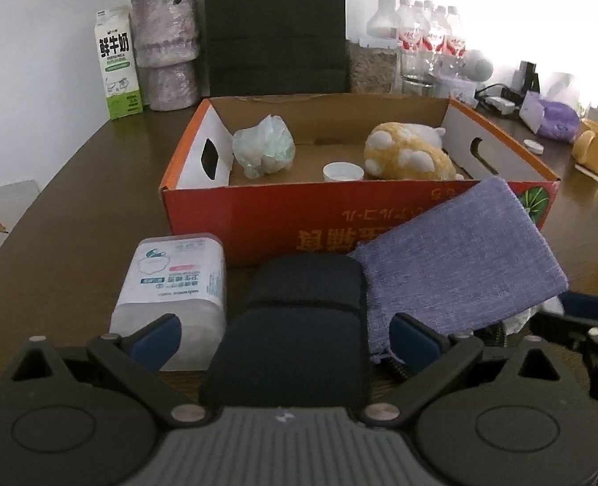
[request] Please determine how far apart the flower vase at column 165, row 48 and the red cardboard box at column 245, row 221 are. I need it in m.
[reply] Just about 0.469 metres.
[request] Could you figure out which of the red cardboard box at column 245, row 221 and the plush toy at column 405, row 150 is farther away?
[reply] The plush toy.
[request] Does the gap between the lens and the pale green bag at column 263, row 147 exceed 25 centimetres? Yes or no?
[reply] Yes
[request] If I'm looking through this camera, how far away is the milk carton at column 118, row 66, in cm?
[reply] It's roughly 51.3 centimetres from the lens.
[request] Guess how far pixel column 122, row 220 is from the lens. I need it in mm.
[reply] That's 304 millimetres.
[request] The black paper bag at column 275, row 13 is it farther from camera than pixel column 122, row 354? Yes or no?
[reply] Yes
